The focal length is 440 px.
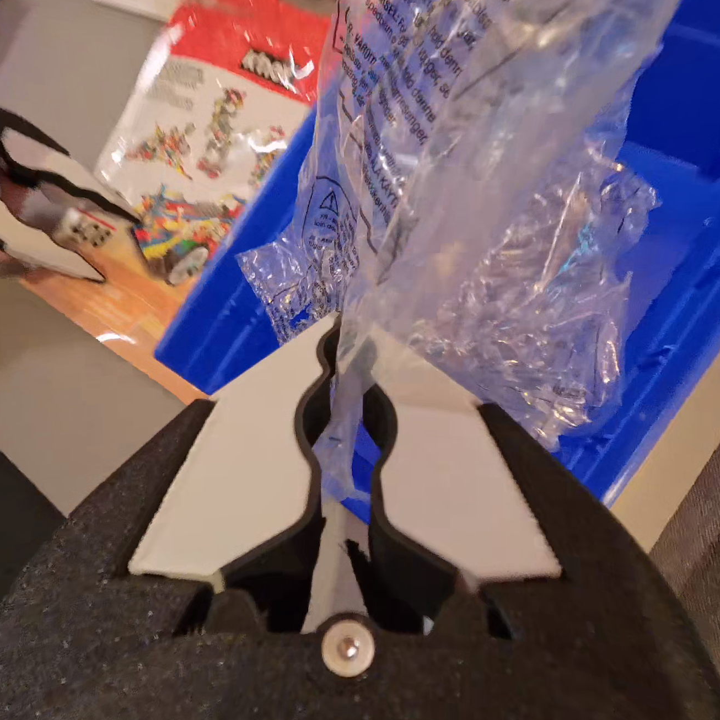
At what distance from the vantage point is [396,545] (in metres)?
0.070

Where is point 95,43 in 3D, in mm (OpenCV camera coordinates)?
(-262, -313, 438)

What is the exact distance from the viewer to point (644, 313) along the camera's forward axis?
26.2 cm

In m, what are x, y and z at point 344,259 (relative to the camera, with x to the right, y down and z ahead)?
(-0.004, -0.027, 0.120)

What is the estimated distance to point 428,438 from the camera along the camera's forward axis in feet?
0.285

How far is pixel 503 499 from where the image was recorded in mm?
75

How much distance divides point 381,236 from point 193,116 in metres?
0.368

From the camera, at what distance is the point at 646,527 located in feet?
0.805

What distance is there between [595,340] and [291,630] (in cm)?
25.6

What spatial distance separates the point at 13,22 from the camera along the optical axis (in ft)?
1.574

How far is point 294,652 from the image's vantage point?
0.165 ft

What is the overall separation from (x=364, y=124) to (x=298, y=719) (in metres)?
0.106

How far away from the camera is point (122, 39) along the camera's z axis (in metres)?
0.429

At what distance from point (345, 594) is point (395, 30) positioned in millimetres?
294

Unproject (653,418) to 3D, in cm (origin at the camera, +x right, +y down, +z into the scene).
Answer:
(11.2, 2.3, 17.1)

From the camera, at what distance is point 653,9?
2.55 inches

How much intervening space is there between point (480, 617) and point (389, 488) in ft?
0.080
